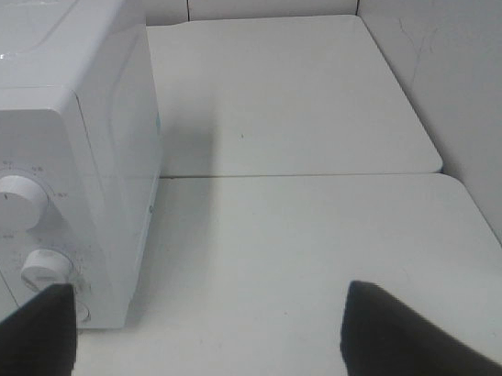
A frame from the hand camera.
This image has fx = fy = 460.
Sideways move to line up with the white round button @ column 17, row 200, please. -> left by 123 mm
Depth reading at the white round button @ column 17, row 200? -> roughly 308 mm
